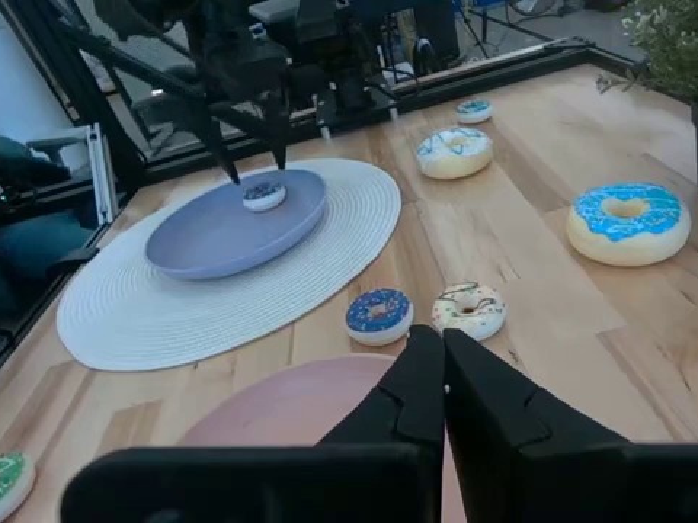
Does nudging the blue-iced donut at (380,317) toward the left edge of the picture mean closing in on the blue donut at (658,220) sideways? no
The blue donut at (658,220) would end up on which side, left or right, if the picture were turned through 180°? left
